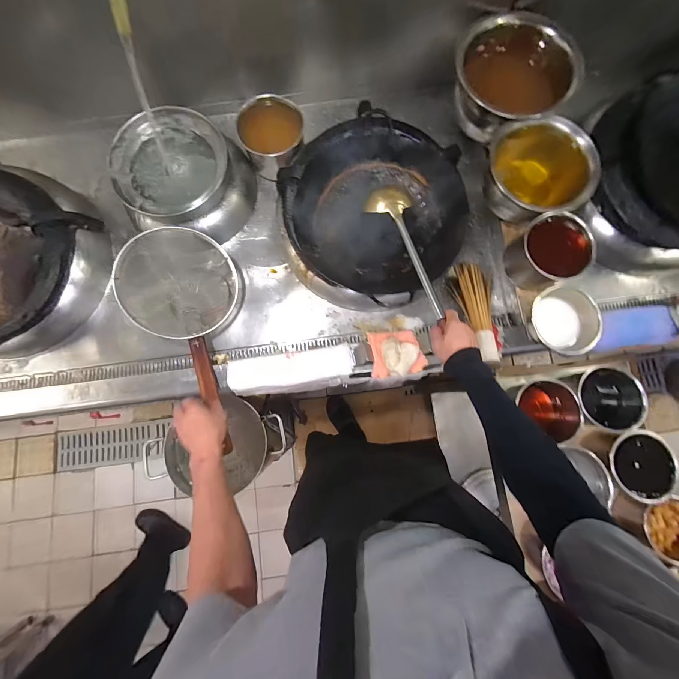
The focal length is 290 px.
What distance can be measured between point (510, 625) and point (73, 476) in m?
1.98

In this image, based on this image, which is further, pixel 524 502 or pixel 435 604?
pixel 524 502

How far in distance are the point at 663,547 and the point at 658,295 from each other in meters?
0.69

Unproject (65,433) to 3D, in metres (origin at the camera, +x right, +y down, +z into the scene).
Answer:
(-1.411, 0.483, 1.502)

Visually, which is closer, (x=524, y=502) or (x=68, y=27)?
(x=524, y=502)

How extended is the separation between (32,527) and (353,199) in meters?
2.08

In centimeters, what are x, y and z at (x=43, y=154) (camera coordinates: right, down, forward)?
(-95.8, -59.8, 94.3)

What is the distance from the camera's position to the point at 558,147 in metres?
0.72

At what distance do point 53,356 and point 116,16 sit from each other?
33.22 inches

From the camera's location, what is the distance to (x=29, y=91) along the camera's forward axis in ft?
3.25

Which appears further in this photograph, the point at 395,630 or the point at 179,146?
the point at 179,146

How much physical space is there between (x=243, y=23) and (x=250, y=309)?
833mm

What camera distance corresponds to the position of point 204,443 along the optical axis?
0.54 metres

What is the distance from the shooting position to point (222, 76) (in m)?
0.93

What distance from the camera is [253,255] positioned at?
0.89 m

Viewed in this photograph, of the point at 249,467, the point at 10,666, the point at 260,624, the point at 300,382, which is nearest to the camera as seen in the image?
the point at 260,624

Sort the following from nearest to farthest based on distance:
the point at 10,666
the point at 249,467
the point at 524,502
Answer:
the point at 524,502 → the point at 249,467 → the point at 10,666

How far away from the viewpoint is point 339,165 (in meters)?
0.79

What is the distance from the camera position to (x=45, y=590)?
139.1cm

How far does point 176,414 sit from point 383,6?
1281 millimetres

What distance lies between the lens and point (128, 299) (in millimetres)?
767

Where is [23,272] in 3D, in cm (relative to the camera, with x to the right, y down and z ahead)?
(-105.1, -22.3, 96.8)

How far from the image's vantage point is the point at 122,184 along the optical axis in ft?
2.51
